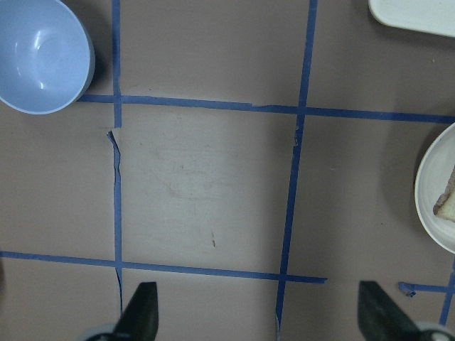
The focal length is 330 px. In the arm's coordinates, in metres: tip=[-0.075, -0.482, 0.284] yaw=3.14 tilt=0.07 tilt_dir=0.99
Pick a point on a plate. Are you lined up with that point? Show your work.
Plate: pixel (438, 161)
Where the gripper would land: (248, 177)
Offset right in the image ≈ 0.246 m
Offset up in the image ≈ 0.017 m
Image right, in the arm's axes = (cos(yaw), sin(yaw)) = (cos(3.14), sin(3.14)) = (-1.000, 0.002)
Image up, in the arm's axes = (-sin(yaw), cos(yaw)) = (-0.002, -1.000)
Move = offset right × image right + offset up × image up = 0.246 × (-1.000, 0.002) + 0.017 × (-0.002, -1.000) = (-0.246, -0.017) m
New position = tip + move = (-0.075, -0.482) + (-0.246, -0.017) = (-0.321, -0.499) m
Length of the move = √((-0.246)² + (-0.017)²) = 0.247 m
Lined up (within 0.02 m)? 0.247 ≥ 0.02, so no
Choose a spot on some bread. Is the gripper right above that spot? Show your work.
Bread: pixel (443, 211)
Where the gripper would land: (248, 177)
Offset right in the image ≈ 0.250 m
Offset up in the image ≈ -0.046 m
Image right, in the arm's axes = (cos(yaw), sin(yaw)) = (cos(3.14), sin(3.14)) = (-1.000, 0.002)
Image up, in the arm's axes = (-sin(yaw), cos(yaw)) = (-0.002, -1.000)
Move = offset right × image right + offset up × image up = 0.250 × (-1.000, 0.002) + (-0.046) × (-0.002, -1.000) = (-0.250, 0.046) m
New position = tip + move = (-0.075, -0.482) + (-0.250, 0.046) = (-0.325, -0.436) m
Length of the move = √((-0.250)² + 0.046²) = 0.254 m
Lined up (within 0.02 m)? 0.254 ≥ 0.02, so no
